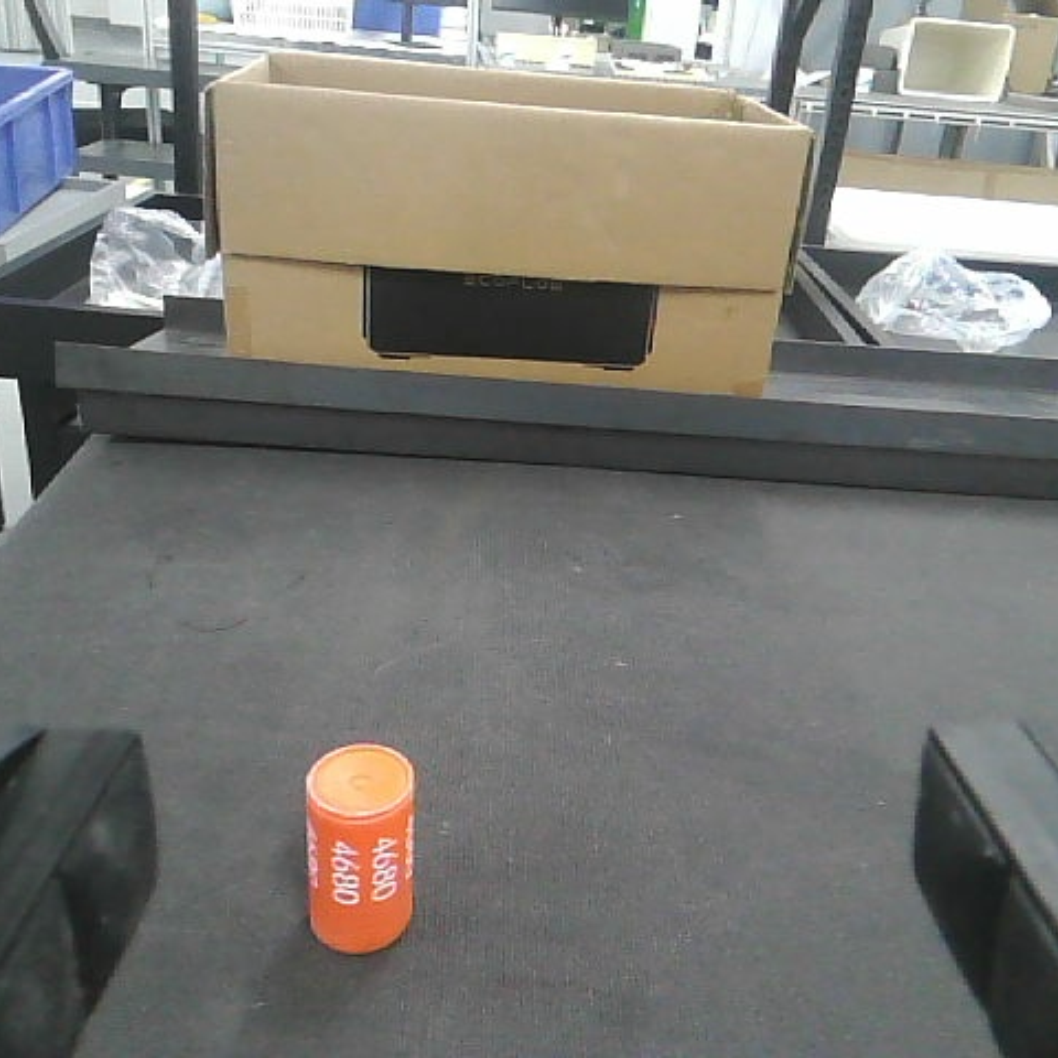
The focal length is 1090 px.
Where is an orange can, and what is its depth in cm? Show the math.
Pixel: (358, 783)
Opposite edges: (360, 743), (360, 953)
Span in pixels = 953 - 743 = 210 px
True span ~ 9.0 cm
Distance = focal length * true span / span in pixels = 1090 * 9.0 / 210 = 46.7 cm
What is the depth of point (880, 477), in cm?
94.9
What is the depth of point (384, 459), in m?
0.925
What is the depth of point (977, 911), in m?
0.089
